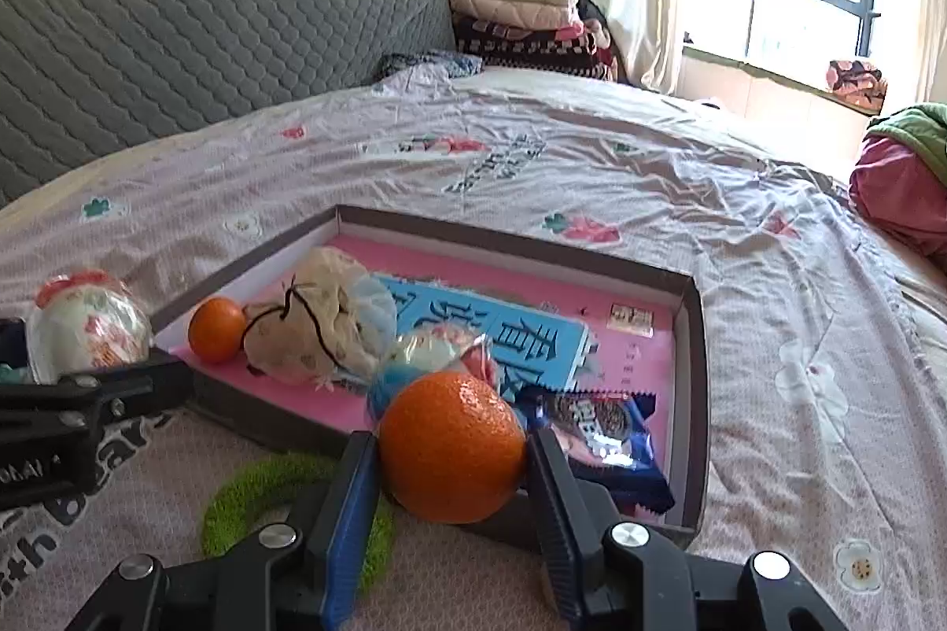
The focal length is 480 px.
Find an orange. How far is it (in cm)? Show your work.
Pixel: (453, 444)
Edges: (397, 396), (504, 504)
Span in pixels = √((504 - 397)² + (504 - 396)²) = 152 px
Real span ≈ 3.6 cm
Depth = focal length · real span / span in pixels = 480 · 3.6 / 152 = 11.4 cm
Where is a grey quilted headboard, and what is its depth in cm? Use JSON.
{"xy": [169, 1], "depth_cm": 62.8}
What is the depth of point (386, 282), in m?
0.35
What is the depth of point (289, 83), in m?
0.98
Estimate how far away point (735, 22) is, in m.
2.38
